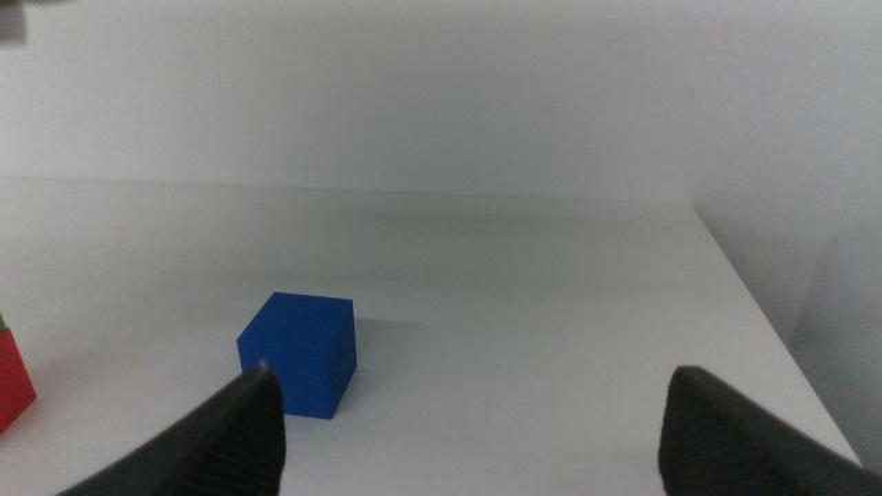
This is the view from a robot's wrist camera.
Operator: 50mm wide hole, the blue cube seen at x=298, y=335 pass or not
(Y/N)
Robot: N
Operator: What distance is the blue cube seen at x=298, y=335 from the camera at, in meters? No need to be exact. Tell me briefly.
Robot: The blue cube seen at x=298, y=335 lies at roughly 0.35m from the camera.
